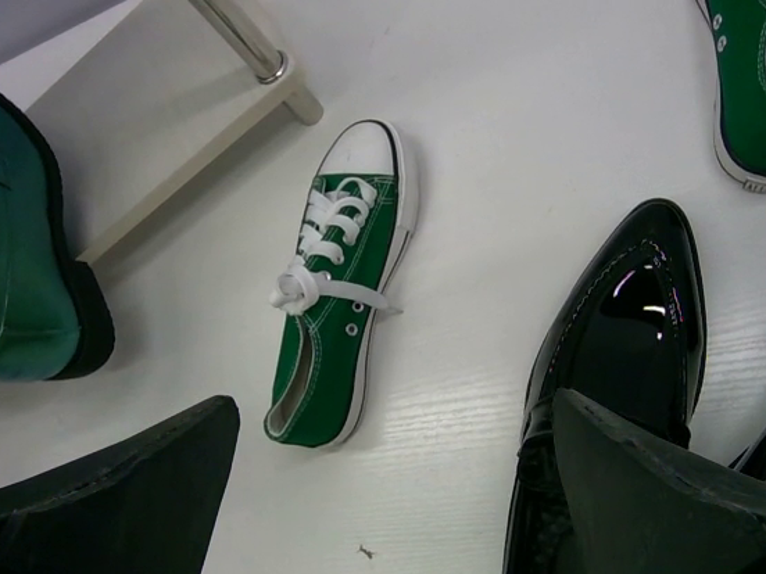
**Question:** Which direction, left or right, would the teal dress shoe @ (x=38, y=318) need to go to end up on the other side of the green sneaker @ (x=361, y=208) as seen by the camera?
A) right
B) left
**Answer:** A

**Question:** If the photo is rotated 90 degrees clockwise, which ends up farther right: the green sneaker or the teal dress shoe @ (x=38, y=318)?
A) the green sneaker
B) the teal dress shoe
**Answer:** A

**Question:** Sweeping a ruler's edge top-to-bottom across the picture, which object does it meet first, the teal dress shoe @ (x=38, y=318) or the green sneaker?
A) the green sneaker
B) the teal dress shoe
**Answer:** A

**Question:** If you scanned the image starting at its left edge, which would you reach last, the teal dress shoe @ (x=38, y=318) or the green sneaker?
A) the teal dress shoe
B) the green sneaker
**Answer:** B

